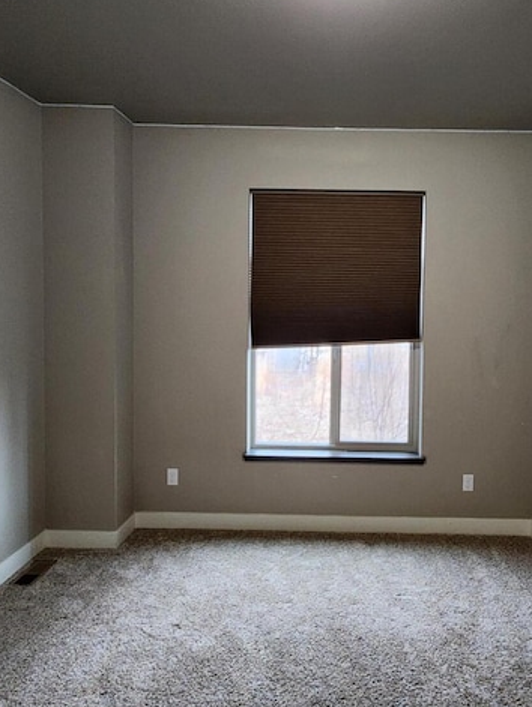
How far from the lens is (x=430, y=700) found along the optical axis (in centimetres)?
229

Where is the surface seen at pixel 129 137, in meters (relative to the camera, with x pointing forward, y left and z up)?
(3.95, 0.85, 1.40)

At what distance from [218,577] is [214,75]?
2.67m

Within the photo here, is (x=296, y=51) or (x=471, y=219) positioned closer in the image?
(x=296, y=51)

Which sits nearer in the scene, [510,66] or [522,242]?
[510,66]

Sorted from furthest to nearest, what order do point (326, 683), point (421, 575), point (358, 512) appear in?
point (358, 512)
point (421, 575)
point (326, 683)

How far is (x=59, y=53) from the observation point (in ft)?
9.49

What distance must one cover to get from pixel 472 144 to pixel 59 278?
8.96ft

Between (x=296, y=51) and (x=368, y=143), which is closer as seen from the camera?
(x=296, y=51)

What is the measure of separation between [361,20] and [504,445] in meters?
2.74

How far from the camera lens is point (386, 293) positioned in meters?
3.93

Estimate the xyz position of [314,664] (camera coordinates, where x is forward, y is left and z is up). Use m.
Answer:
(2.57, -0.22, -1.31)

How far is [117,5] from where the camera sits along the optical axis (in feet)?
7.74

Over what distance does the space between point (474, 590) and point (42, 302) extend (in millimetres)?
2997

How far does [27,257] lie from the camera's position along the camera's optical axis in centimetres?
363

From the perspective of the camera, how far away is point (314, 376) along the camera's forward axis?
4122 millimetres

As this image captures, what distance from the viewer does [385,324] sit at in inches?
155

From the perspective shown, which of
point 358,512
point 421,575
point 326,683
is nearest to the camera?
point 326,683

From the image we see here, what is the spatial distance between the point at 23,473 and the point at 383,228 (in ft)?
8.70

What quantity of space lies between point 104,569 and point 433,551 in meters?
1.94

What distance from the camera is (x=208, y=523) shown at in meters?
4.14

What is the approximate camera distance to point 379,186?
3841 mm

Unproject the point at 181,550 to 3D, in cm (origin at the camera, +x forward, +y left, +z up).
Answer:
(381, 50, -120)
